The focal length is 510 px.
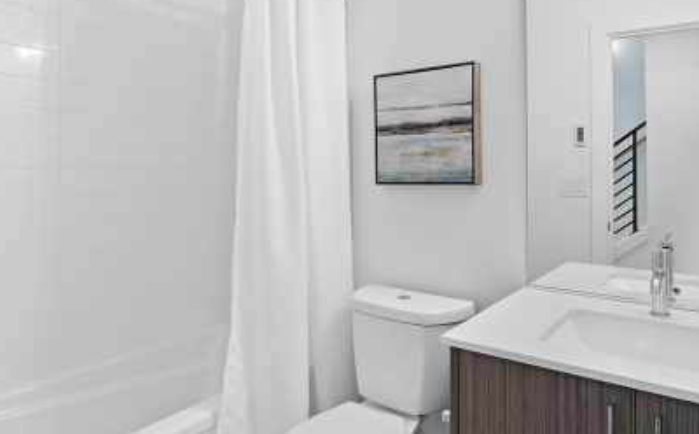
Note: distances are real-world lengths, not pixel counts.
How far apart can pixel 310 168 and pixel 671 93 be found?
1.23m

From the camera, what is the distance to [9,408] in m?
1.53

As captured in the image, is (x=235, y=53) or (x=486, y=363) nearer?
(x=486, y=363)

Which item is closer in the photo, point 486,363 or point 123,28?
point 486,363

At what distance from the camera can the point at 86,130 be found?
1.65 m

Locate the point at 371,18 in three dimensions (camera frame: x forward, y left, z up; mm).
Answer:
(2126, -98, 811)

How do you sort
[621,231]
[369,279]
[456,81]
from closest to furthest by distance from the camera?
[621,231] → [456,81] → [369,279]

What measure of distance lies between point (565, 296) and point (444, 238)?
51 cm

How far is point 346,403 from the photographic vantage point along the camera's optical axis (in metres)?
1.90

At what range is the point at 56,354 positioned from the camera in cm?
160

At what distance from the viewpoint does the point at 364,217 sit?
220cm

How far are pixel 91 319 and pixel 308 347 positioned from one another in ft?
2.39

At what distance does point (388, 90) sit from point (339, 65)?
21cm

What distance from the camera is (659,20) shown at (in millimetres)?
1433

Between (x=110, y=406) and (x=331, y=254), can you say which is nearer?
(x=110, y=406)

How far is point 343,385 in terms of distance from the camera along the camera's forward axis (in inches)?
81.3

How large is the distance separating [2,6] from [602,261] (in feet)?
6.13

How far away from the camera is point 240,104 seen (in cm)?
175

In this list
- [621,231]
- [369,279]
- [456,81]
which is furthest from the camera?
[369,279]

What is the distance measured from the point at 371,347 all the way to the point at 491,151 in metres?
0.83

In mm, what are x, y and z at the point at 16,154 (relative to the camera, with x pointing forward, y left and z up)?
(1523, 904, 168)

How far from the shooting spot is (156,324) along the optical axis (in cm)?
181

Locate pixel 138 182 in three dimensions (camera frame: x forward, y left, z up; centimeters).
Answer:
(177, 68, 11)
